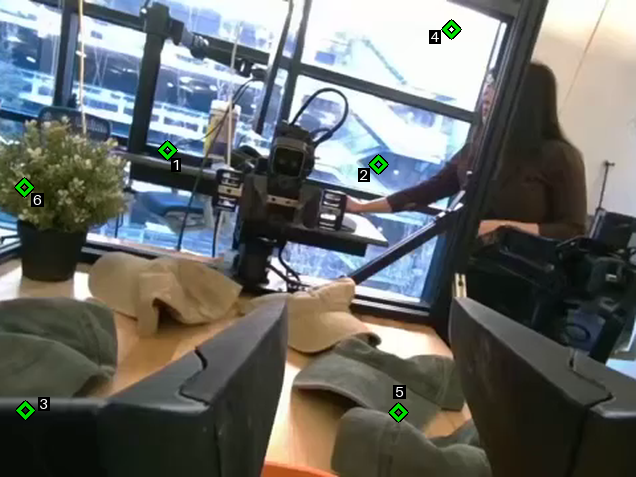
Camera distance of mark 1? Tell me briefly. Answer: About 1.30 m from the camera.
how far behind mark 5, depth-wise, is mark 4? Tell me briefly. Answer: 2.04 m behind.
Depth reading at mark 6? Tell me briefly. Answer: Roughly 0.55 m from the viewpoint.
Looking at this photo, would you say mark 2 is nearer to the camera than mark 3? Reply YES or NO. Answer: NO
